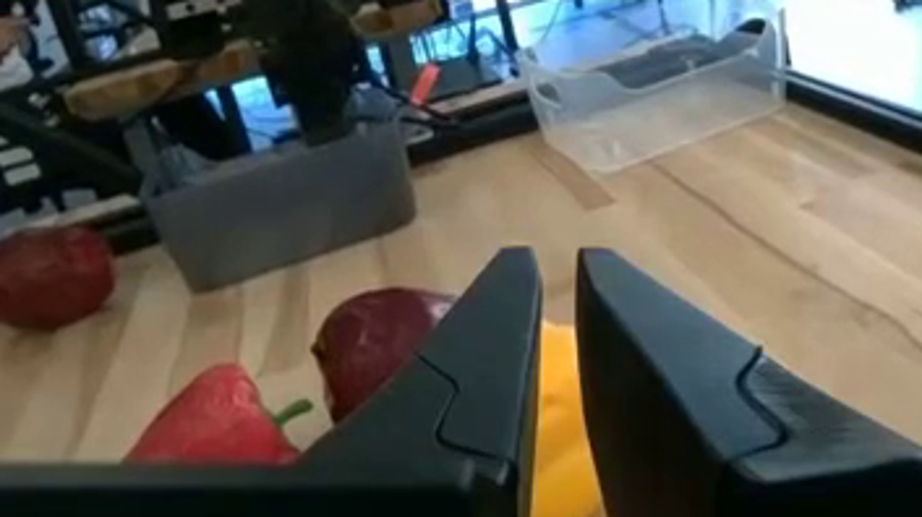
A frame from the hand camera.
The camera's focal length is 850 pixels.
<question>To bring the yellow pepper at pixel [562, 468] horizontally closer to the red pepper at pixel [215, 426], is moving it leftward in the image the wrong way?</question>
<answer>No.</answer>
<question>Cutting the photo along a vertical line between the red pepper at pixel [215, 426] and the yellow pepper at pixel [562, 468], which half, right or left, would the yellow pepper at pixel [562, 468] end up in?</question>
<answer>Right.</answer>
